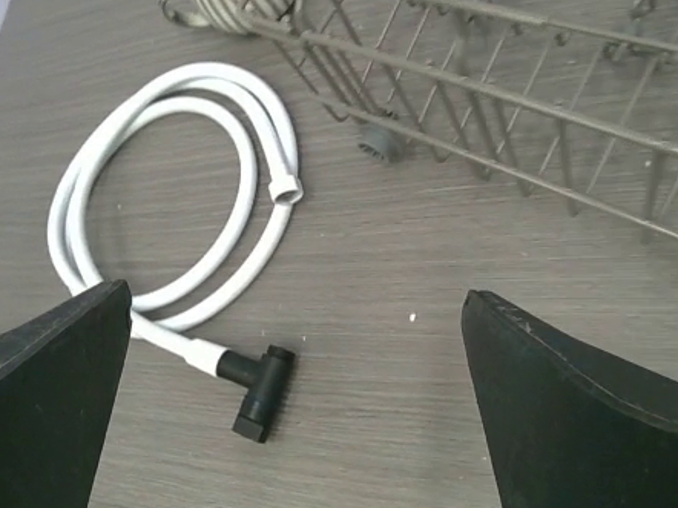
How far is the surface at (603,103) from me, looking through this camera? Measure in mm. Answer: 394 mm
How far is the surface at (625,257) from me, looking through this camera? Measure in mm. Answer: 364 mm
How far is the surface at (338,145) from me, looking through this camera? Measure in mm. Answer: 471 mm
How far is the surface at (197,181) from me, looking through this camera? Measure in mm. Answer: 519 mm
How far is the surface at (447,303) from me, looking through this camera? Measure in mm. Answer: 398 mm
How far is the surface at (16,227) from me, looking through this camera? Measure in mm. Answer: 601 mm
What depth does the camera see the surface at (261,453) at? Measure in mm. Answer: 416 mm
Straight-line distance, the surface at (603,103) to the surface at (447,303)? Measure in mm. Answer: 164 mm
